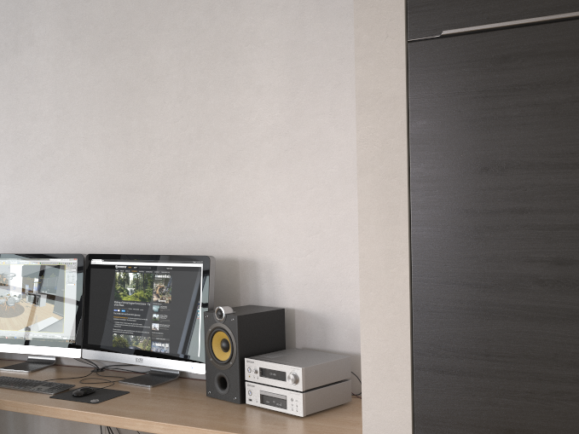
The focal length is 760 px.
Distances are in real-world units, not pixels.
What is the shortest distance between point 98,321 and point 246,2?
58.0 inches

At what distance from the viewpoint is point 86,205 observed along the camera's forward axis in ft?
11.4

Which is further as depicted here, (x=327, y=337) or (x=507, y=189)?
(x=327, y=337)

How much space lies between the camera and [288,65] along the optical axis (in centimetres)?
293

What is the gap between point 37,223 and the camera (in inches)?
143

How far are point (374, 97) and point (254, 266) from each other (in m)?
1.12

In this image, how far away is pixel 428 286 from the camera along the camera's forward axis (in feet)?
6.73

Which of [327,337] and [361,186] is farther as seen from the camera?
[327,337]

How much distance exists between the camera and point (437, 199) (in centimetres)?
203

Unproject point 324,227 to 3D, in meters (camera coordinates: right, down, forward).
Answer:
(0.13, 0.04, 2.87)

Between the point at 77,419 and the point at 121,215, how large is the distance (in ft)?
3.24

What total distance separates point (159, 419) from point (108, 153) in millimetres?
1334

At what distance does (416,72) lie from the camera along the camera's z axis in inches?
81.0

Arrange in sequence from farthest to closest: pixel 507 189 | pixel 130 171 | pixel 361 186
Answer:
pixel 130 171 → pixel 361 186 → pixel 507 189

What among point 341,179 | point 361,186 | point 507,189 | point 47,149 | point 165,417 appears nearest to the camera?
point 507,189

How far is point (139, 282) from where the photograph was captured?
3146 millimetres

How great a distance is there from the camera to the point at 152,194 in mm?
3273

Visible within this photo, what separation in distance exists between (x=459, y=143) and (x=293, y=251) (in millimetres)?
1079

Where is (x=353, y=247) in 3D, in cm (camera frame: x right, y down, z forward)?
(24, 11, 281)

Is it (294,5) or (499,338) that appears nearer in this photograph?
(499,338)

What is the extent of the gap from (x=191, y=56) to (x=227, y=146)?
0.41 metres

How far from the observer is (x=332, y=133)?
2.85 m

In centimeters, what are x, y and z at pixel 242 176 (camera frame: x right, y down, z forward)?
(-19, -16, 304)
